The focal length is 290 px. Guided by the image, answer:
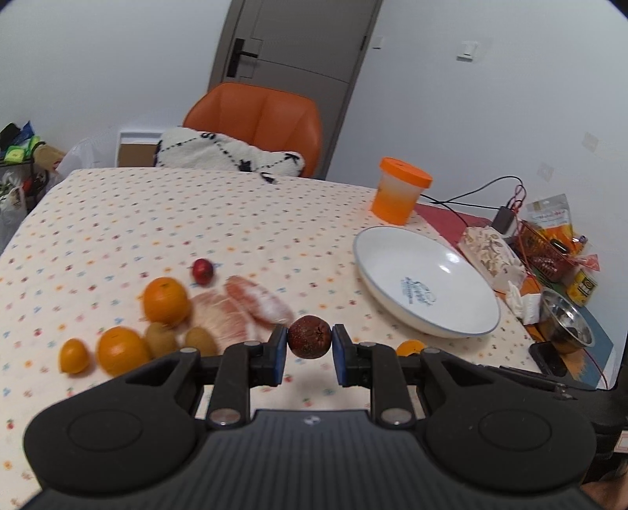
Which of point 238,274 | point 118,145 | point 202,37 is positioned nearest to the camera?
point 238,274

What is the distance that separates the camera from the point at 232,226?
36.7cm

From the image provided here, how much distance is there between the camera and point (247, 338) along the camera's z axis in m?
0.211

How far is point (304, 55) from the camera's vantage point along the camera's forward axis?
140.0 cm

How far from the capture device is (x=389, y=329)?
11.31 inches

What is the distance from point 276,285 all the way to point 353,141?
1.590 m

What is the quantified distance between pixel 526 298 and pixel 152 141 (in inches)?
67.64

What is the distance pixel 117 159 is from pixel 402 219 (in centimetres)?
152.6

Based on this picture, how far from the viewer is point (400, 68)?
48.88 inches

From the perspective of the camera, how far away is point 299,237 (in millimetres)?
387

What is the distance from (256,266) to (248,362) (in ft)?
0.742

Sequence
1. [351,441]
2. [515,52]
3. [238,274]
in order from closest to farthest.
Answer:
[351,441] < [238,274] < [515,52]

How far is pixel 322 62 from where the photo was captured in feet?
4.781

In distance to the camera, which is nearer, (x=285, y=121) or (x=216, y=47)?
(x=285, y=121)

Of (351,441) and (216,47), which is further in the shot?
(216,47)

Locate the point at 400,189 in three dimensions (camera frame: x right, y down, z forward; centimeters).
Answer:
(15.7, -12.9, 49.0)

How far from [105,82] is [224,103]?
3.127 ft

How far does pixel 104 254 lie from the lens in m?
0.253

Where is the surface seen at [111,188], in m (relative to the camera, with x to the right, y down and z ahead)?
(-0.310, -0.115, 0.365)

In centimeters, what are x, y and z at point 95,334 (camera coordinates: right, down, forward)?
(-17.2, 5.8, 18.1)

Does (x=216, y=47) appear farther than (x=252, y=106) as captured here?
Yes

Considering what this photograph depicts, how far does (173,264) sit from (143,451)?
26.2cm

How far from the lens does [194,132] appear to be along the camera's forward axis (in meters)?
0.785
